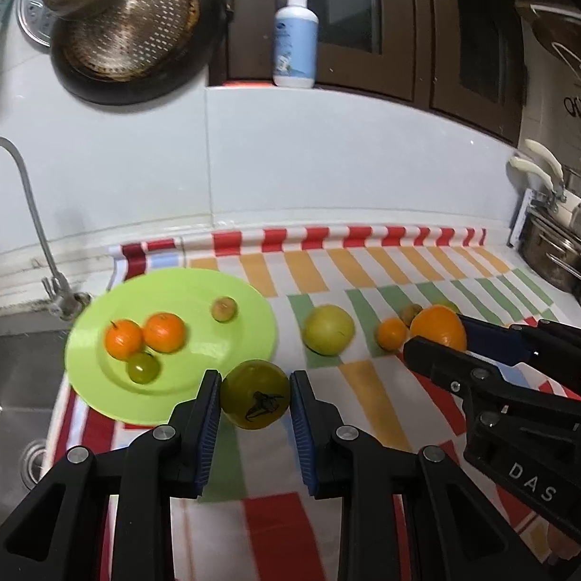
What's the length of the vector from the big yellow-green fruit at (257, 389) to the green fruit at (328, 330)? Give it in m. ~0.16 m
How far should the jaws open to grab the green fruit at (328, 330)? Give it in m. ~0.05 m
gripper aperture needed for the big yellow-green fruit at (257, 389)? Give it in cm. ~3 cm
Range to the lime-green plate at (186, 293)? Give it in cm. ~34 cm
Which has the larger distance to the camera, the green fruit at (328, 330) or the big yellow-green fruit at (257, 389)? the green fruit
